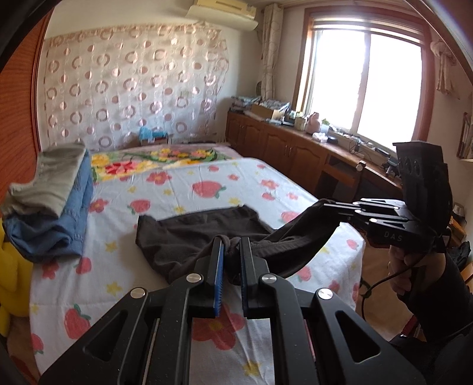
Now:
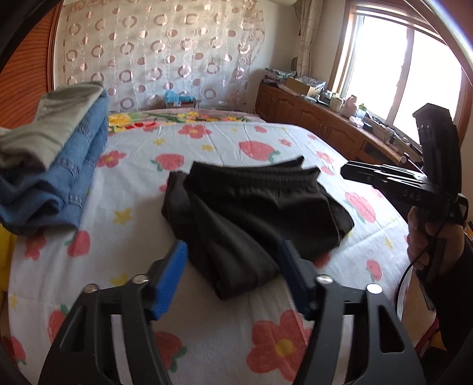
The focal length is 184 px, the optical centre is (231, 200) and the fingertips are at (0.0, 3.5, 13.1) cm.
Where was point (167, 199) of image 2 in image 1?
[138, 234]
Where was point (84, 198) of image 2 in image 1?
[83, 235]
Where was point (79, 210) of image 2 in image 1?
[81, 244]
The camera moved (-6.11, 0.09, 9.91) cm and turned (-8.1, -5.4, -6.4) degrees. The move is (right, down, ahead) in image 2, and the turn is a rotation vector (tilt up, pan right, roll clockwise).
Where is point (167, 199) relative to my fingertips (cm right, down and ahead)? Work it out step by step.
In image 1: (138, 234)
Lens distortion: too large to triangulate
Depth by eye ≈ 18.6 cm
Right of the camera ≈ -6.8 cm
Down from the camera ≈ -0.1 cm
From the fingertips = (right, down, depth) - fingertips = (-6.8, -0.1, 18.6) - (0.0, 3.5, 13.1) = (-6.8, -3.6, 5.5) cm
Would the fingertips close on that exact spot? no
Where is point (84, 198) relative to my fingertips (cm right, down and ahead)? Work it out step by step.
In image 1: (83, 235)
Lens distortion: too large to triangulate
Depth by eye ≈ 17.6 cm
Right of the camera ≈ -18.5 cm
Down from the camera ≈ -0.2 cm
From the fingertips = (right, down, depth) - fingertips = (-18.5, -0.2, 17.6) - (0.0, 3.5, 13.1) = (-18.5, -3.7, 4.5) cm
Would the fingertips close on that exact spot? no
